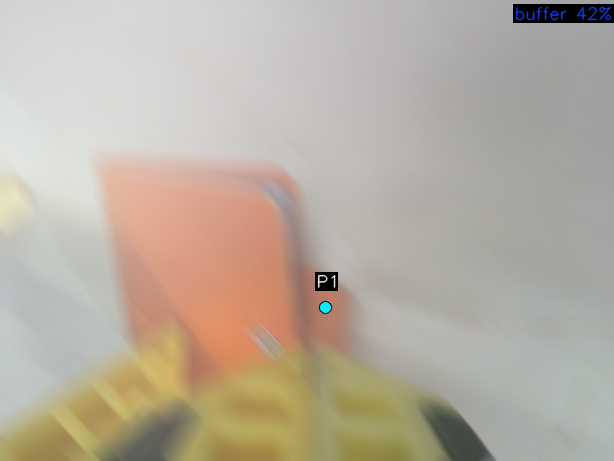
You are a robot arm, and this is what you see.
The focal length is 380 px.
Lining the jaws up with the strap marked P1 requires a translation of 0.005 metres to the right and 0.000 metres up.
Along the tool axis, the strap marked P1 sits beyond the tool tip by 0.023 metres.
